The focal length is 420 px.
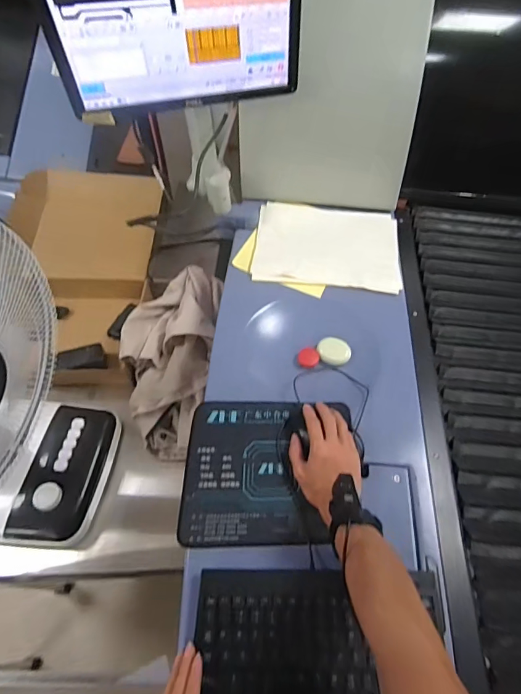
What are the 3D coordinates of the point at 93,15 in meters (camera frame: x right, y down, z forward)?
(-0.228, -0.457, 0.542)

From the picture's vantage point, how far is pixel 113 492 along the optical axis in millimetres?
917

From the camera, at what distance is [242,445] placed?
673 millimetres

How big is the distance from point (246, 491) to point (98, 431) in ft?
1.405

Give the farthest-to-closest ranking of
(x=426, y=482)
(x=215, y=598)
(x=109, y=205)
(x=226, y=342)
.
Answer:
1. (x=109, y=205)
2. (x=226, y=342)
3. (x=426, y=482)
4. (x=215, y=598)

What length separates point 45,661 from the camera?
1.318 m

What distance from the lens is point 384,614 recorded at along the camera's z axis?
378mm

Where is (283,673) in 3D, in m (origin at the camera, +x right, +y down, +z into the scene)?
(0.031, 0.367, 0.523)

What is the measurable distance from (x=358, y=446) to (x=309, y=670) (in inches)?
10.71

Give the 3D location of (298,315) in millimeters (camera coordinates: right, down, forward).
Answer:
(75, -64, 800)

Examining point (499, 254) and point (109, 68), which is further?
point (499, 254)

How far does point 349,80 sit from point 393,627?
0.882 meters

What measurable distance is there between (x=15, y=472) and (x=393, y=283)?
31.91 inches

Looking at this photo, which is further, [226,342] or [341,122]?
[341,122]

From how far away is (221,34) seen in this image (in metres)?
0.595

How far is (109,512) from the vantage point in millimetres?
898

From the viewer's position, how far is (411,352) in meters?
0.753

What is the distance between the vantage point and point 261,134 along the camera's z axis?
0.881m

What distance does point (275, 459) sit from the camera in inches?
25.99

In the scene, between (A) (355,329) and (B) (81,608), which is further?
(B) (81,608)

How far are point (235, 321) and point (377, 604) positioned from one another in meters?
0.500

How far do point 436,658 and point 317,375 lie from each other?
0.458m

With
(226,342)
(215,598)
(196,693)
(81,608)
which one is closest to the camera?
(196,693)
